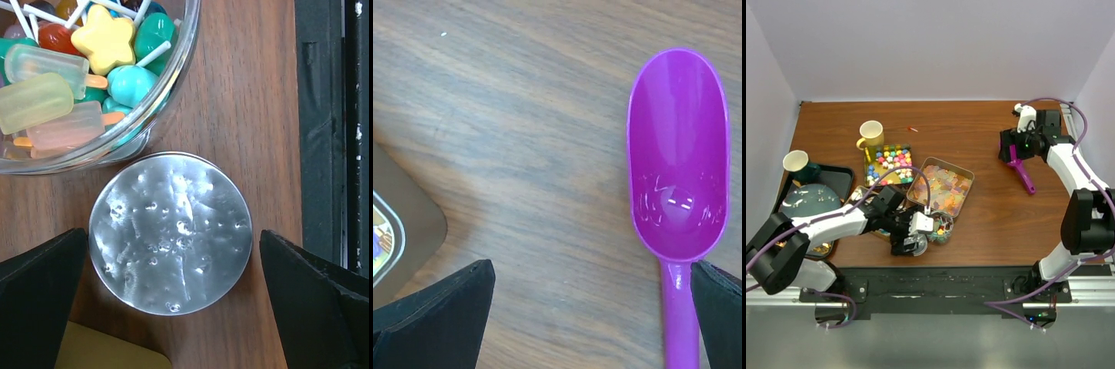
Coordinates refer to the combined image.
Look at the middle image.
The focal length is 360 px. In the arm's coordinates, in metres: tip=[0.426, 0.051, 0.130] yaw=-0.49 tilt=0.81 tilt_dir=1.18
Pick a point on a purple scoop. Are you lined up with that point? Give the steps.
Purple scoop: at (678, 154)
Spot straight below the gripper: (607, 237)
Offset right in the picture ≈ 0.047 m
Offset up in the picture ≈ 0.057 m
Picture right, in the arm's axes = (cos(yaw), sin(yaw)) = (cos(-0.49), sin(-0.49)) = (0.882, -0.471)
Picture up, in the arm's axes = (-sin(yaw), cos(yaw)) = (0.471, 0.882)
Move = offset right × picture right + offset up × picture up = 0.047 × (0.882, -0.471) + 0.057 × (0.471, 0.882) = (0.068, 0.028) m
New position = tip + move = (0.426, 0.051) + (0.068, 0.028) = (0.494, 0.079) m
Length of the move = √(0.068² + 0.028²) = 0.074 m
Lined up (within 0.02 m)? 0.074 ≥ 0.02, so no
